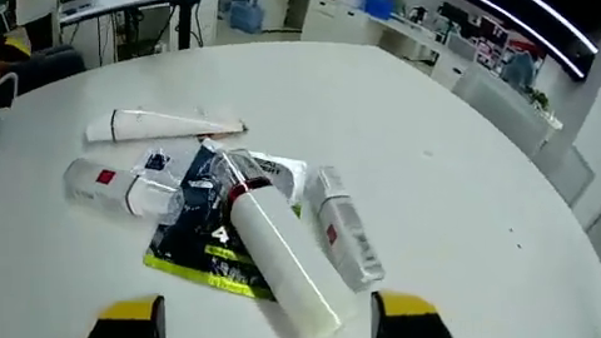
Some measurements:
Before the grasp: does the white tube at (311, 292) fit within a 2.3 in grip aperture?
yes

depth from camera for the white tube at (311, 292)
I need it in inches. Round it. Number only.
6

